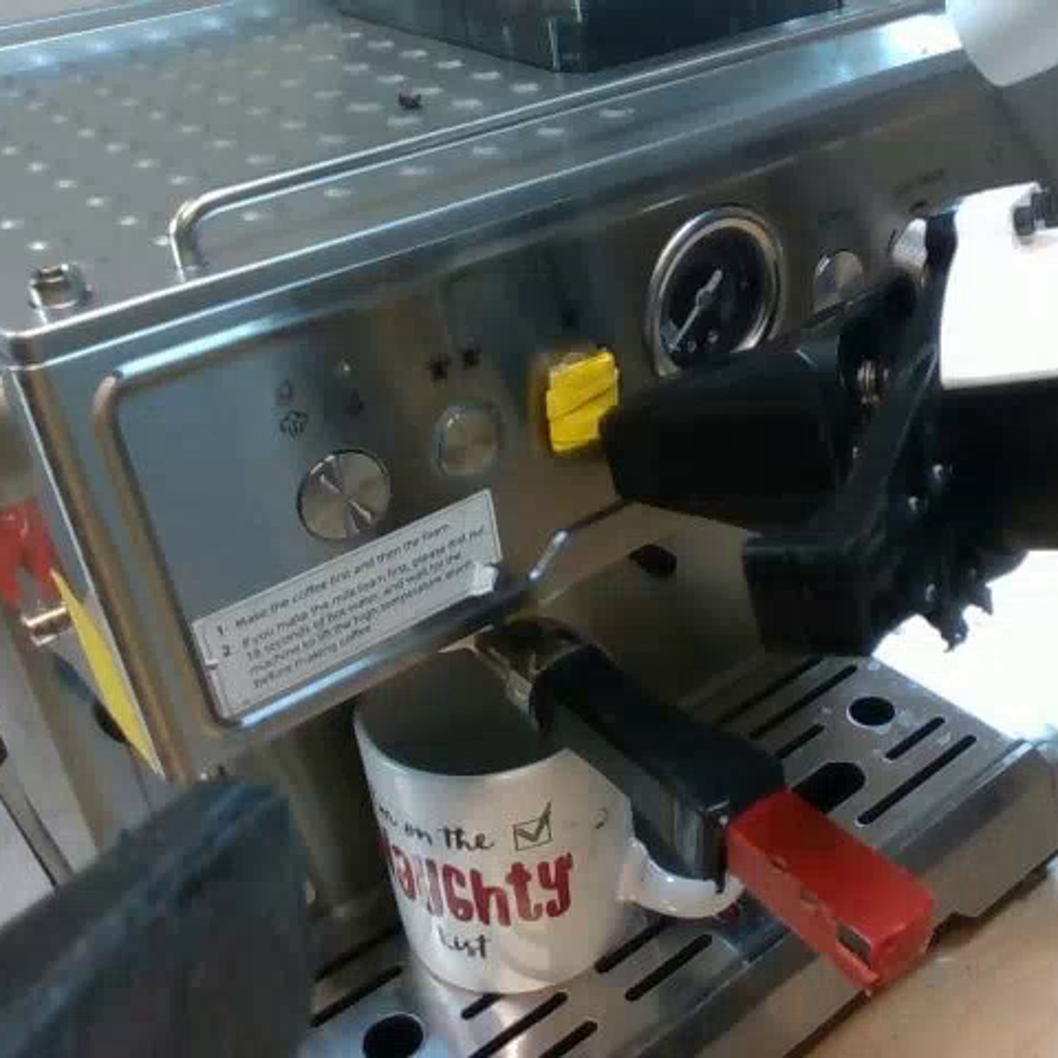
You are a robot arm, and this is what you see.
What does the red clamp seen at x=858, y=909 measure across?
I'd say 2.4 cm.
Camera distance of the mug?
I'd estimate 40.3 cm.
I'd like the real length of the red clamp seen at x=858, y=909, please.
Probably 4.9 cm.
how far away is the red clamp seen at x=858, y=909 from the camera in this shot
I'd say 27.8 cm.
